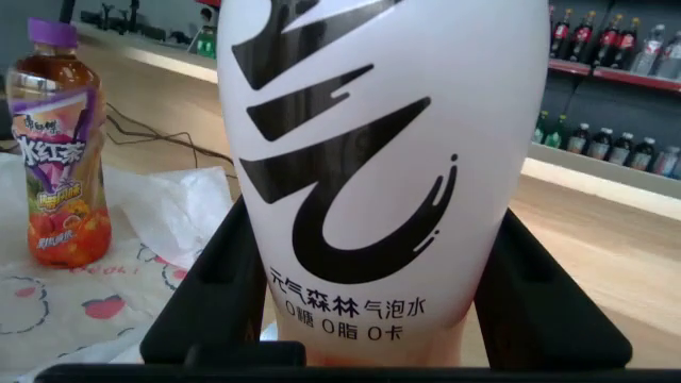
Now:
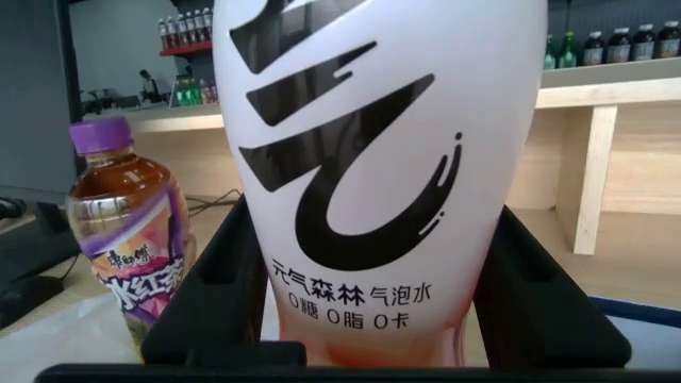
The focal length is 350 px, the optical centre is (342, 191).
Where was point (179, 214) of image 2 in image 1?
[93, 111]
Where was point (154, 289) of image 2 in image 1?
[53, 157]
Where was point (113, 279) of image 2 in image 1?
[23, 136]
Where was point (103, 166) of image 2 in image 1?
[46, 55]
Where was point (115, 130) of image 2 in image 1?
[63, 33]
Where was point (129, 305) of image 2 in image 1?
[30, 162]
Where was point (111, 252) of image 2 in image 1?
[27, 116]
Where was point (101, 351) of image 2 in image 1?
[5, 198]
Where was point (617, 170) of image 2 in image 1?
hidden
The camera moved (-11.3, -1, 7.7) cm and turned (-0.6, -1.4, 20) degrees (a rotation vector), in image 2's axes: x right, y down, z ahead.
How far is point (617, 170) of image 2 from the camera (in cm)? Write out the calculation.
Match in image 1: hidden, so can't triangulate
Depth by eye ≈ 42.6 cm
